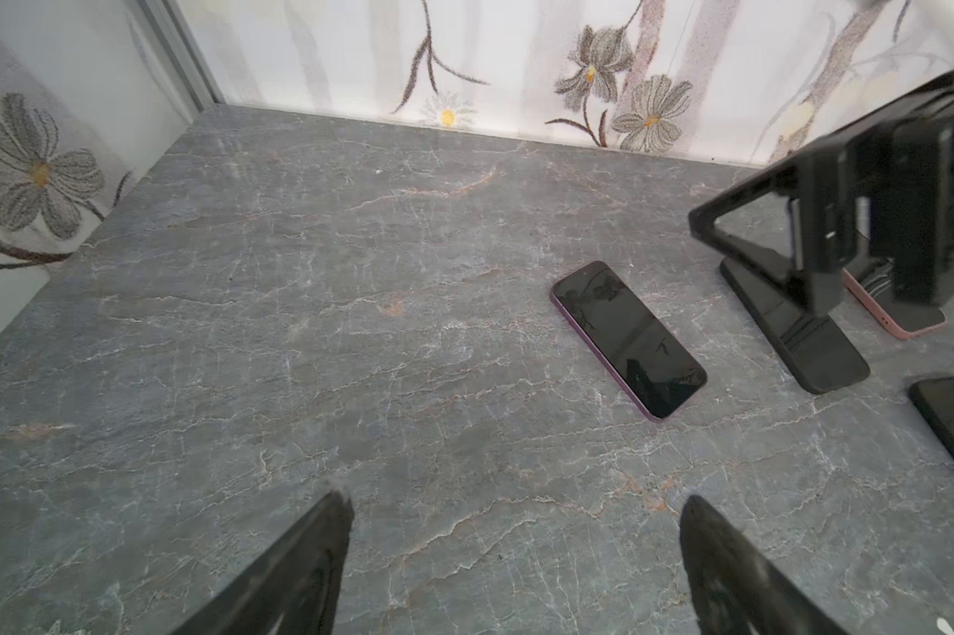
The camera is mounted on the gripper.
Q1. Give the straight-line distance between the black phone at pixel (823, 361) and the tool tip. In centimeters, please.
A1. 37.4

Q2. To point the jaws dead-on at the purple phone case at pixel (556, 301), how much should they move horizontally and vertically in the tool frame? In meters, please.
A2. right: 0.042; down: 0.066

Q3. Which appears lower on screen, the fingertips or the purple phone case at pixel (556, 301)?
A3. the fingertips

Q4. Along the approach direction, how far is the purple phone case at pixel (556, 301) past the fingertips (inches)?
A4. 9.6

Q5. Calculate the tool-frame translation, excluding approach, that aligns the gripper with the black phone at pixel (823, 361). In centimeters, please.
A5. right: 28.6; down: 11.0

